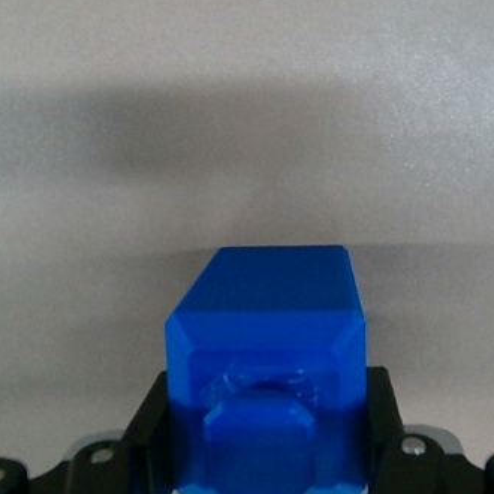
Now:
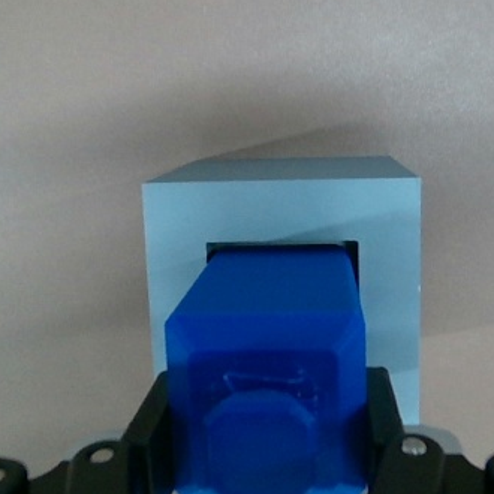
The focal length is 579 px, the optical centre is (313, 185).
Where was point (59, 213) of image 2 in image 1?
[483, 167]
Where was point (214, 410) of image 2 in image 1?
moved
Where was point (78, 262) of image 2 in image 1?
[489, 239]
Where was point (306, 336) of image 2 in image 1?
moved
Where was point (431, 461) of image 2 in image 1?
on the gripper
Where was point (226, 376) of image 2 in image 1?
moved
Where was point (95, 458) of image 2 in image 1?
on the gripper
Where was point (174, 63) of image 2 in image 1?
out of view
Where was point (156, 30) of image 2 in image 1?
out of view
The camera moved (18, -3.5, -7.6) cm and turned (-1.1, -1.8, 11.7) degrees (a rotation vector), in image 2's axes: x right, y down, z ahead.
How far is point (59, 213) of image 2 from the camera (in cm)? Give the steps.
In image 1: (483, 167)
Lens distortion: small
Corrected for the turn = (483, 167) rotated by (1.1, 1.8, -11.7) degrees = (495, 119)
Parallax in x = 495 - 59 = 436 px
Pixels from centre = 495 - 313 = 182 px
Depth = (focal length × move right - pixels from centre × move ahead) / parallax = (579 × 18 - 182 × (-7.6)) / 436 = (10422 - (-1383.2)) / 436 = 11805.2 / 436 = 27.1 cm
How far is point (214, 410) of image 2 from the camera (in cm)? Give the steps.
In image 1: it moved, so can't triangulate
Depth by eye ≈ 12.4 cm
